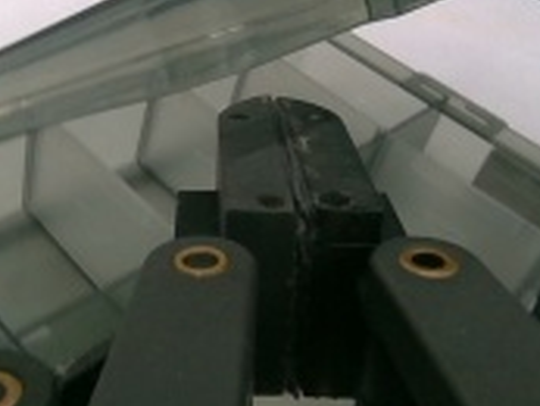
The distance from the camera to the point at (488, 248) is 0.223 m.
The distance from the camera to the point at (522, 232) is 0.214 m.
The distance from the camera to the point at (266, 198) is 0.084 m.
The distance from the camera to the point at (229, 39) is 0.082 m.
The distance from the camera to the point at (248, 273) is 0.072 m.
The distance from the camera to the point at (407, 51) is 0.386 m.
